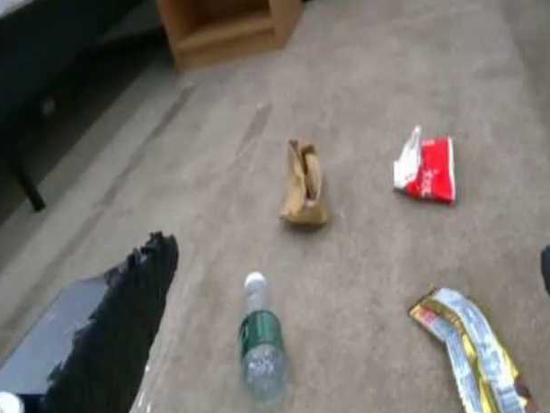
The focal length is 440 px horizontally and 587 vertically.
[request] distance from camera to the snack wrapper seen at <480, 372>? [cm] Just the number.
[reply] 45.5
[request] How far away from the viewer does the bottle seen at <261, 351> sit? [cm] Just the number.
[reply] 53.0
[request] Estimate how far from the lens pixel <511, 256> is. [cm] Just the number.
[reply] 58.4
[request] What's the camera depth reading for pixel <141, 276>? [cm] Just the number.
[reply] 10.5
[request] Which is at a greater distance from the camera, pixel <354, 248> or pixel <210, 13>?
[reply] pixel <210, 13>
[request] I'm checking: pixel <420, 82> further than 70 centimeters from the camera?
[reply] yes
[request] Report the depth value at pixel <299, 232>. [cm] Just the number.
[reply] 77.5
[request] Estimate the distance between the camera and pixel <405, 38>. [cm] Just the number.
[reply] 123.7
